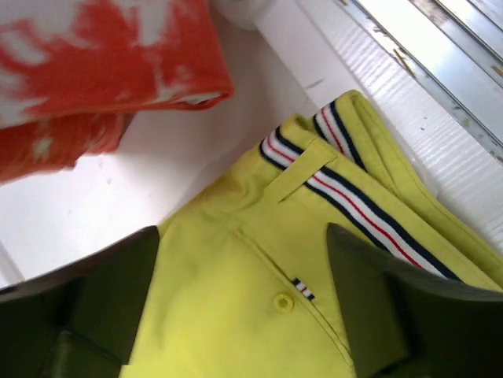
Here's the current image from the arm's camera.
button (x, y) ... [283, 302]
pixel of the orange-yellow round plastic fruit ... not in view
